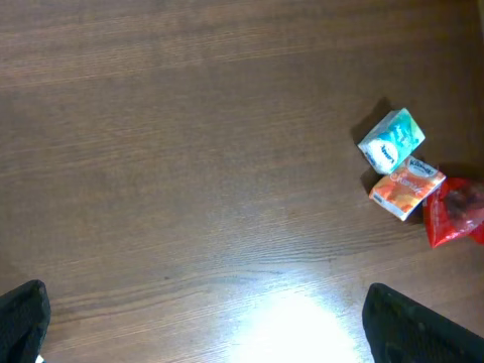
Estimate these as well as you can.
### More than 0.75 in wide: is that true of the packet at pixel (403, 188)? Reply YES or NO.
YES.

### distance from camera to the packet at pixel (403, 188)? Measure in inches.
Approx. 16.3 in.

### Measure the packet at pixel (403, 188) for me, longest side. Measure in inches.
Approx. 3.0 in.

